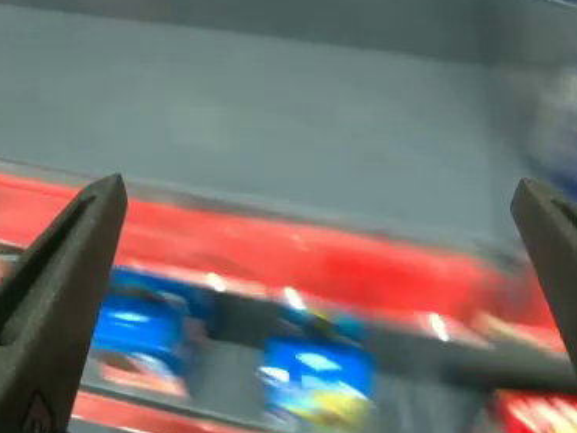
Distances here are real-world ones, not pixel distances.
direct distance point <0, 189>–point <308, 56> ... 19.5 centimetres
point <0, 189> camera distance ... 28.4 centimetres
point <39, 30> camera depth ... 33.9 centimetres
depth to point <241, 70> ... 31.1 centimetres
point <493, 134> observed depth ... 27.7 centimetres
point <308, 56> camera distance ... 31.9 centimetres
